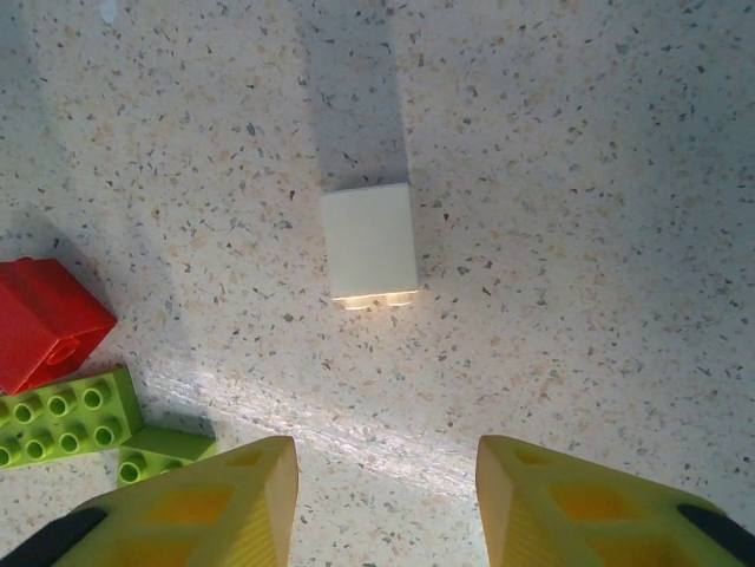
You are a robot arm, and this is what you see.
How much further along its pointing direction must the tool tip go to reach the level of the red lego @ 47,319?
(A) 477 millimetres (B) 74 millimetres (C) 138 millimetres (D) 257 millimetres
B
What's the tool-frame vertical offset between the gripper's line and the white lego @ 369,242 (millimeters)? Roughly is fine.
15 millimetres up.
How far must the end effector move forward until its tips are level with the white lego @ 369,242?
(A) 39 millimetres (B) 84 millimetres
B
